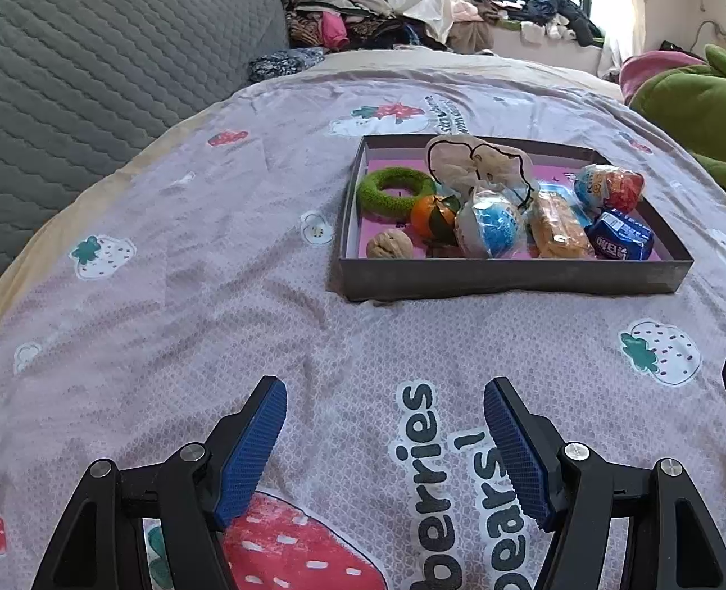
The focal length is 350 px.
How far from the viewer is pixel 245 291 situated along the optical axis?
237 mm

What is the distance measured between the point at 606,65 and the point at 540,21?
65.7 cm

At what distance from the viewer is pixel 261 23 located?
1.03 m

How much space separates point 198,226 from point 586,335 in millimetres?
340

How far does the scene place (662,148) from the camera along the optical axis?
42.5cm

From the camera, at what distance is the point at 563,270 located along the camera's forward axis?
21.1 cm

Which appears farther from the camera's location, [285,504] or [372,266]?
[372,266]

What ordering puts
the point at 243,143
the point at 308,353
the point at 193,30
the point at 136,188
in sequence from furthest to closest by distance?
the point at 193,30 → the point at 243,143 → the point at 136,188 → the point at 308,353

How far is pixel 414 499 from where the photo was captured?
0.14 meters

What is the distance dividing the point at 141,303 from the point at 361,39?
179.0 centimetres

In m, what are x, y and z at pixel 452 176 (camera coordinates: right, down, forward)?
(0.078, -0.105, 0.286)

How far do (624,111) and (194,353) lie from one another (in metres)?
0.85

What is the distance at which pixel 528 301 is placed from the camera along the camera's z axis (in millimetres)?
218

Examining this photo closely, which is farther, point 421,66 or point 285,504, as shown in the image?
point 421,66

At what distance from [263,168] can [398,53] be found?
1244 mm

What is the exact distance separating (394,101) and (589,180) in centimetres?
39.8

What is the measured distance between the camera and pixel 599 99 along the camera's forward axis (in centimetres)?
58.5

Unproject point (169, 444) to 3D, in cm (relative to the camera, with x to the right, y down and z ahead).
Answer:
(-10.5, 7.9, 15.3)

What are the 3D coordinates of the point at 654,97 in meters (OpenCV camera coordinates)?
(0.657, -0.456, 0.480)

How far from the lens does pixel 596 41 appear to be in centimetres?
174.6

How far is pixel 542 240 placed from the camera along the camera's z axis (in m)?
0.24

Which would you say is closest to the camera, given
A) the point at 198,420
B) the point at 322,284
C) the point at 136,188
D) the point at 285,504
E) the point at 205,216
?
the point at 285,504

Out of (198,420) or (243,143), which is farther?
(243,143)
